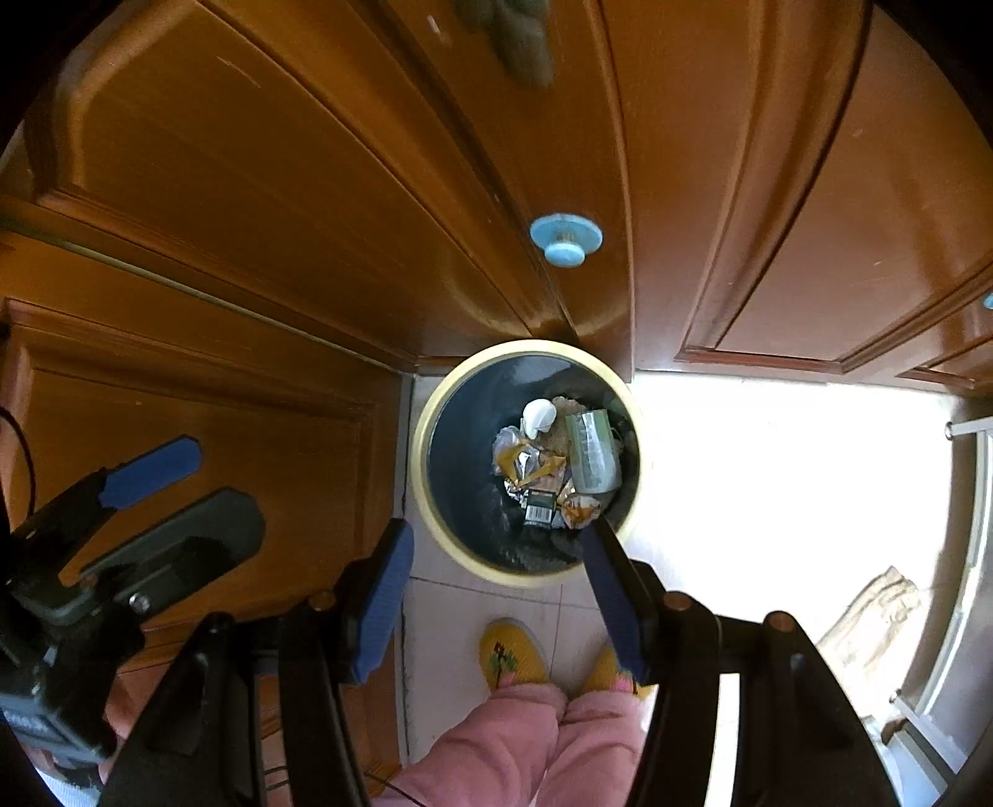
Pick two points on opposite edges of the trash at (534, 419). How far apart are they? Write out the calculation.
True size ≈ 5.3 cm
Edges: (523, 431), (552, 402)
Apparent size = √((552 − 523)² + (431 − 402)²) = 41 px
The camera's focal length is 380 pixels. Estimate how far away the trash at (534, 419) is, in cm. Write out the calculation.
Distance from the camera = focal length × true size / apparent size = 380 × 5.3 / 41 = 49.1 cm
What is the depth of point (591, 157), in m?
0.116
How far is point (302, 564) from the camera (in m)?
0.411
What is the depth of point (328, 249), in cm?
21.4
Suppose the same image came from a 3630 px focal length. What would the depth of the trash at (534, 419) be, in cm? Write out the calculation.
Distance from the camera = focal length × true size / apparent size = 3630 × 5.3 / 41 = 469.2 cm
